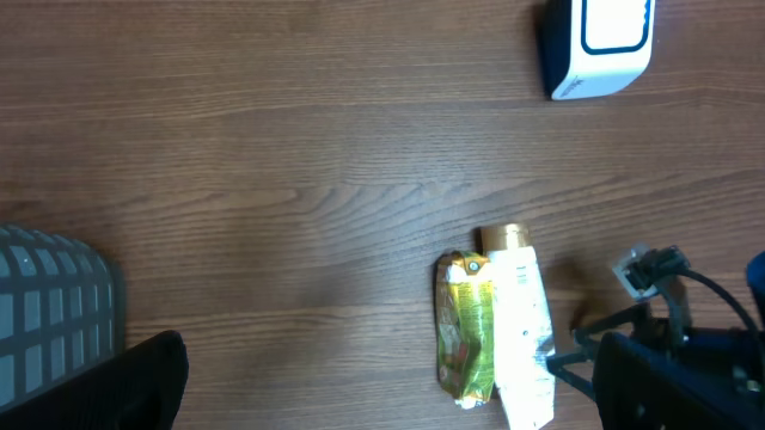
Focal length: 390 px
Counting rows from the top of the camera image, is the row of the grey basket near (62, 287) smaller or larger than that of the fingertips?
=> The row number is smaller for the grey basket near (62, 287).
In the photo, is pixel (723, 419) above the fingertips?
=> No.
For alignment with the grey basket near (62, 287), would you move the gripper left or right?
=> From the hand's current position, the grey basket is to the left.
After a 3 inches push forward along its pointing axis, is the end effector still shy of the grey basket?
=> Yes.
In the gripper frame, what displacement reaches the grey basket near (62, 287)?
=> Using the gripper's own axes, the move from the fingertips to the grey basket near (62, 287) is 9.3 inches to the left, 3.9 inches down and 6.3 inches forward.
